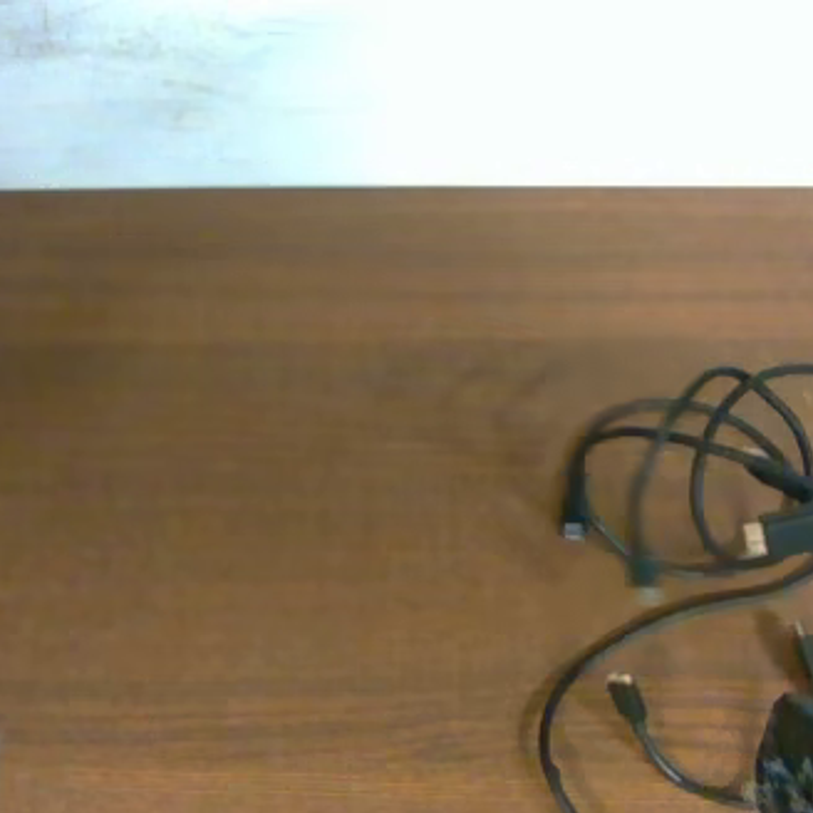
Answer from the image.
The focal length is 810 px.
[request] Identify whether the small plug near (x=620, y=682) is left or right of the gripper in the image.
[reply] Right
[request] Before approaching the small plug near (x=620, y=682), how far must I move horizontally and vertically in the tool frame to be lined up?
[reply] 12.7 centimetres right, then 23.7 centimetres down
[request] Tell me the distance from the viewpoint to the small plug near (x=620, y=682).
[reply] Approximately 43.9 centimetres
